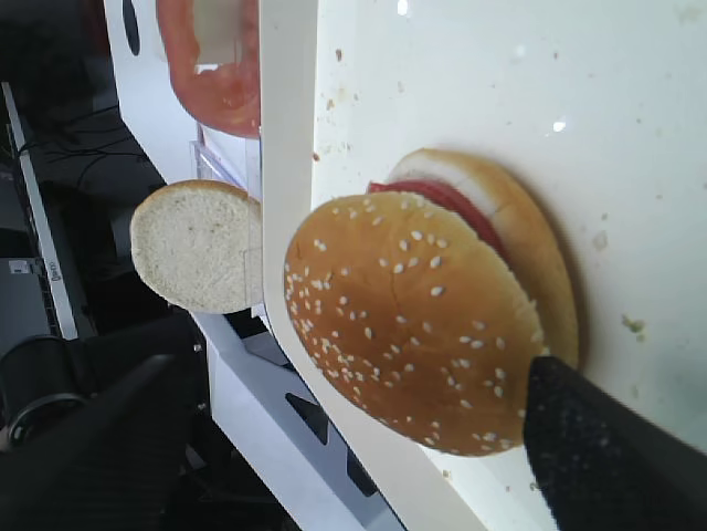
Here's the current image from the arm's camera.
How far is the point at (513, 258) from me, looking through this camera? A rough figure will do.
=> 14 cm
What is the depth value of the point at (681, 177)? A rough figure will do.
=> 12 cm
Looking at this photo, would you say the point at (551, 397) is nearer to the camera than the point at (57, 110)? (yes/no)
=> yes
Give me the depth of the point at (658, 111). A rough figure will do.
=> 12 cm
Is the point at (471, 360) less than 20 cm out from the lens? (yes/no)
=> yes
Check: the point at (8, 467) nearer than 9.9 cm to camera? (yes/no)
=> yes
